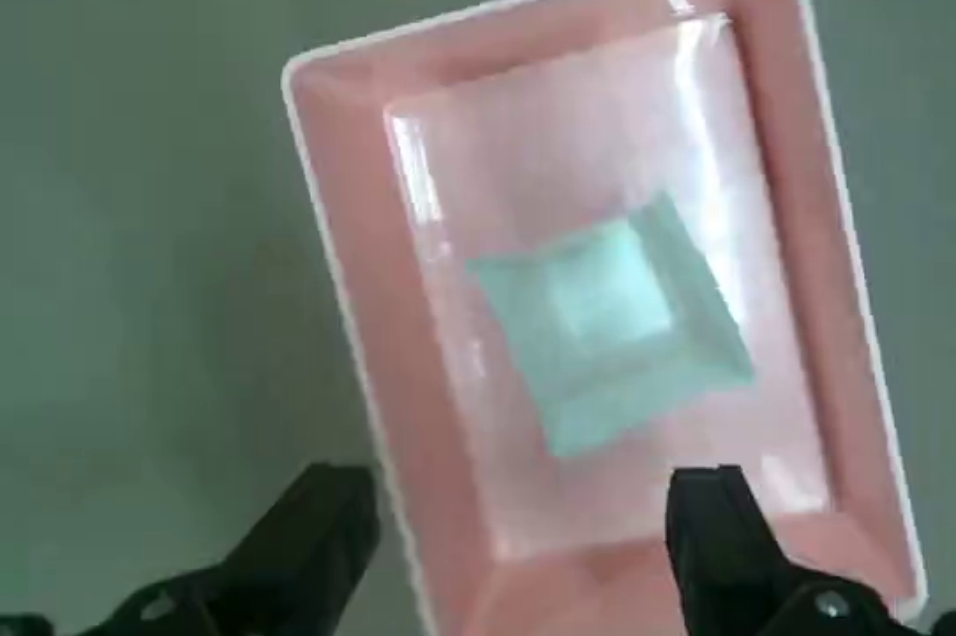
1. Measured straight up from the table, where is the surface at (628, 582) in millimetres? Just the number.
43
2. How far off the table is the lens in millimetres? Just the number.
410
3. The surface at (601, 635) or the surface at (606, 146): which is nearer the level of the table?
surface at (606, 146)
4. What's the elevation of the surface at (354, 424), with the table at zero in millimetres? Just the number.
0
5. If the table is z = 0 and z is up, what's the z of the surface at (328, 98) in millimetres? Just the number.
67
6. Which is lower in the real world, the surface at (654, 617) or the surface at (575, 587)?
surface at (575, 587)
